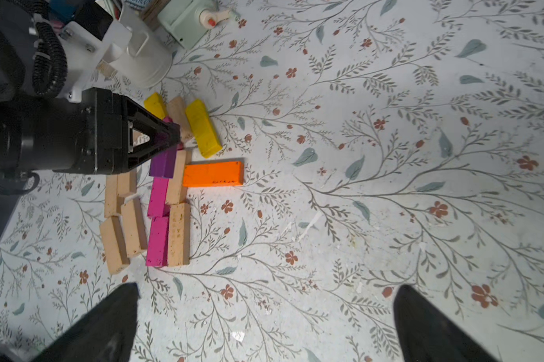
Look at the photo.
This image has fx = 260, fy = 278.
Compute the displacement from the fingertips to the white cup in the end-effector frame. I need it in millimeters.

206 millimeters to the left; 22 millimeters up; 383 millimeters forward.

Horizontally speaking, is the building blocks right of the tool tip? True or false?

False.

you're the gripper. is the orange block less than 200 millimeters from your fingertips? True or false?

False.

